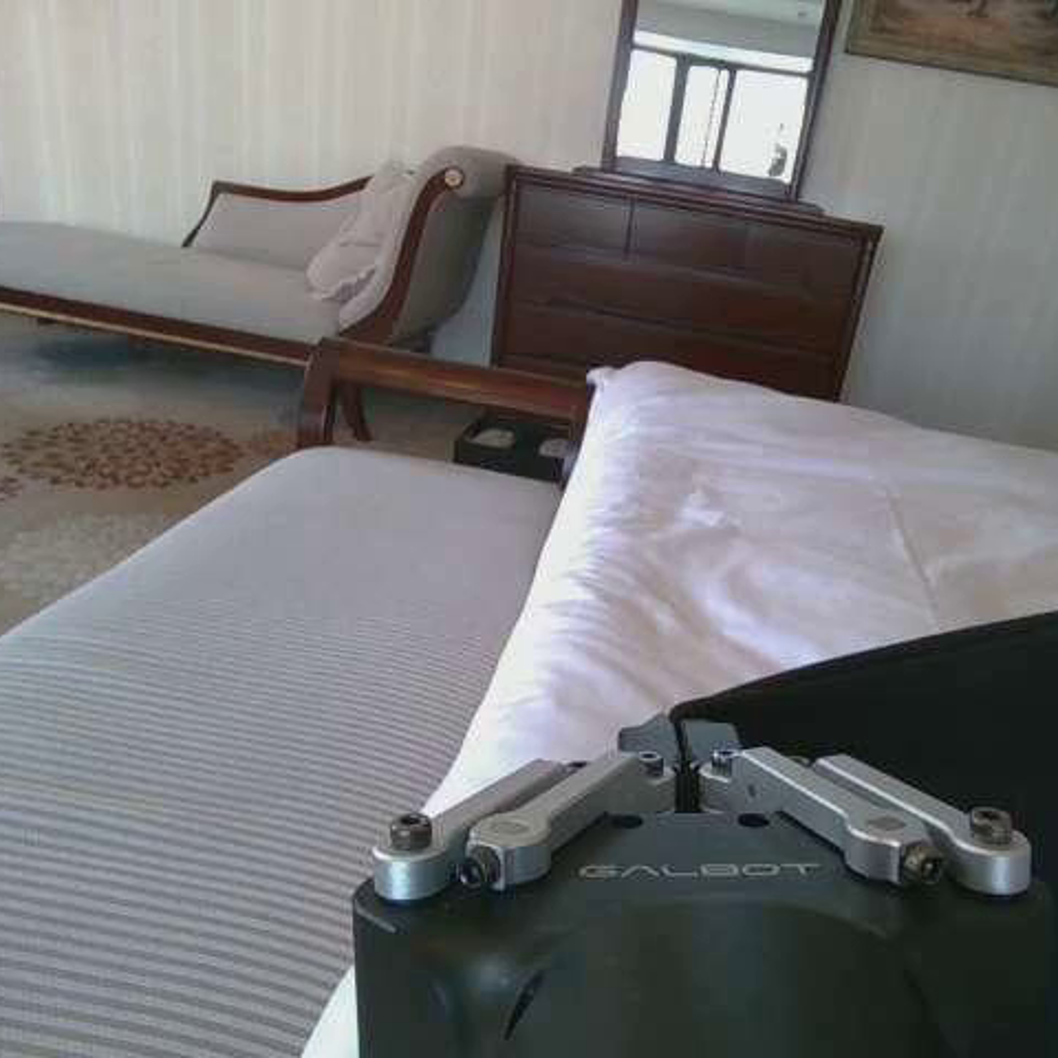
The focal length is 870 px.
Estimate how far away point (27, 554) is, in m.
1.802
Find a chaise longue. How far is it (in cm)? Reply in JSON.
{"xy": [228, 292], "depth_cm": 267.6}
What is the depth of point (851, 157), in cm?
301.8
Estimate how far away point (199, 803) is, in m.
0.646
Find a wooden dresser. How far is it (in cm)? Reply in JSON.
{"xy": [624, 270], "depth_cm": 277.0}
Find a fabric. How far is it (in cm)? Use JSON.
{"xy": [164, 776], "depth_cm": 66.6}
